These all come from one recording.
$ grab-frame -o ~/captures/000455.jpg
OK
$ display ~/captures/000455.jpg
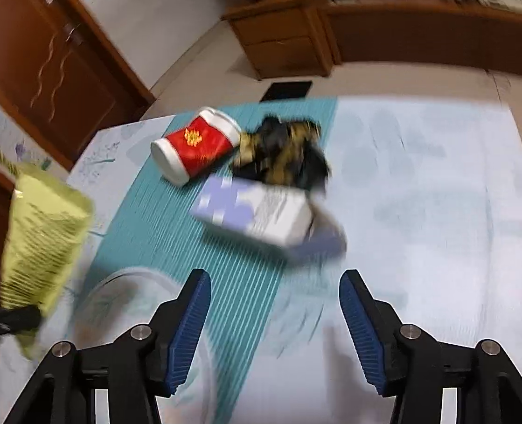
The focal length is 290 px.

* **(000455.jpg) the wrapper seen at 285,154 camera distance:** 20.6 cm
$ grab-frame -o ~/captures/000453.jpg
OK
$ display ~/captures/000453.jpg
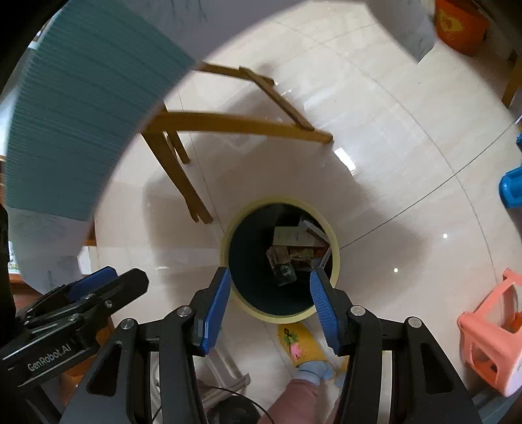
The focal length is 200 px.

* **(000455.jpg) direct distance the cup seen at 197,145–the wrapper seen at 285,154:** 11.3 cm
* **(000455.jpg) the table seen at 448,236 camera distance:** 17.4 cm
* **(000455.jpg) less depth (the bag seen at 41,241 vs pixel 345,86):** the bag seen at 41,241
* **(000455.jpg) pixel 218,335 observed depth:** 20.2 cm
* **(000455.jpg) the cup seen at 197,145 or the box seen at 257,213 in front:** the box
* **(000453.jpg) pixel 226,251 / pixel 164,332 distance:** 38.1 cm
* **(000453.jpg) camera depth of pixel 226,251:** 43.9 cm
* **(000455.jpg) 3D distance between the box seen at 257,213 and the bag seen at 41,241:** 17.8 cm
